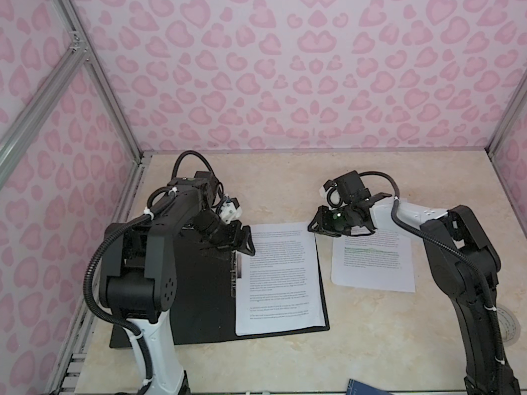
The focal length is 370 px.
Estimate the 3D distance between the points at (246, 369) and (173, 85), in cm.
77.2
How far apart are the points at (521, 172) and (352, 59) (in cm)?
62.9
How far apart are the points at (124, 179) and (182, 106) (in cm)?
31.6
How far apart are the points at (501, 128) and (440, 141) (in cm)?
18.4
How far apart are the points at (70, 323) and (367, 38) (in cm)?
104.0
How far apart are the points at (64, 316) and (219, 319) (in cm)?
38.1
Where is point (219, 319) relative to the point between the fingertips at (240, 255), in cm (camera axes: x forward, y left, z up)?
-6.1, 3.9, -13.7
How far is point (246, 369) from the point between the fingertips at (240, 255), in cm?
25.8
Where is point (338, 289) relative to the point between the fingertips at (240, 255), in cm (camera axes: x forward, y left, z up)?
0.2, -24.6, -8.7
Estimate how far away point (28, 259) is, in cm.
78.3
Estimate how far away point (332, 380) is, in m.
0.80
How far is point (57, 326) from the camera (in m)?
0.87
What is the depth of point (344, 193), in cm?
88.2
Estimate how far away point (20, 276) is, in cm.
76.0
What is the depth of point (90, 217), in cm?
101.7
